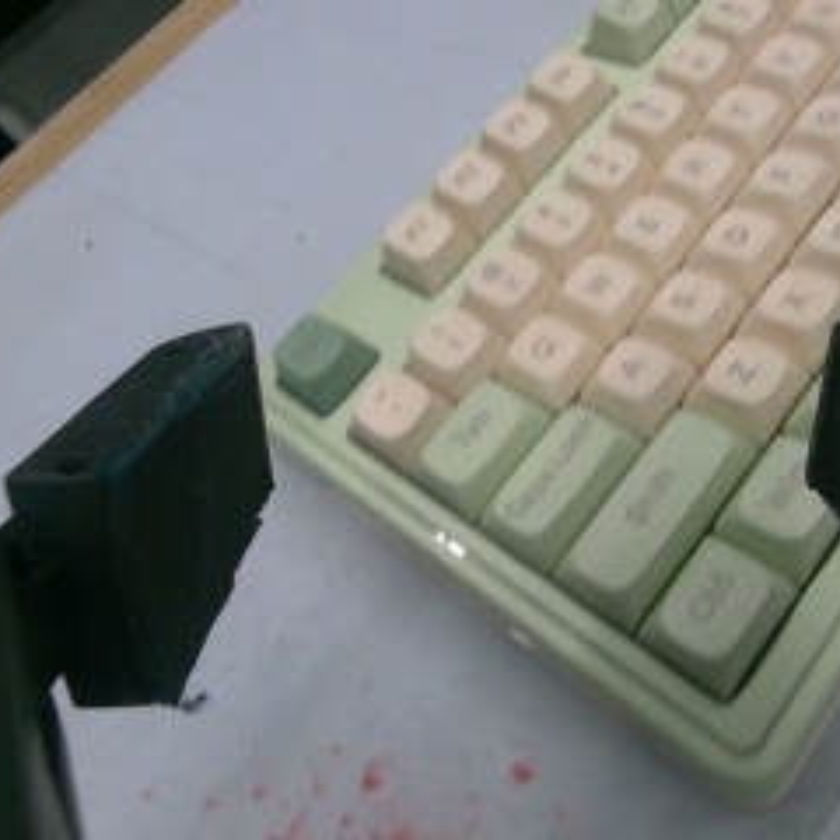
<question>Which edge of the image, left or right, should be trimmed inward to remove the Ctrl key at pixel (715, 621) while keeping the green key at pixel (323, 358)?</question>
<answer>right</answer>
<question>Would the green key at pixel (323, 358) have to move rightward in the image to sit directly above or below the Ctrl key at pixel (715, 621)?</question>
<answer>yes</answer>
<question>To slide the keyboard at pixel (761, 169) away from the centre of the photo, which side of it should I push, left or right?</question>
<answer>left</answer>
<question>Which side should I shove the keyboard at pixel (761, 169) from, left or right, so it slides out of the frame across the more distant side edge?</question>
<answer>right</answer>
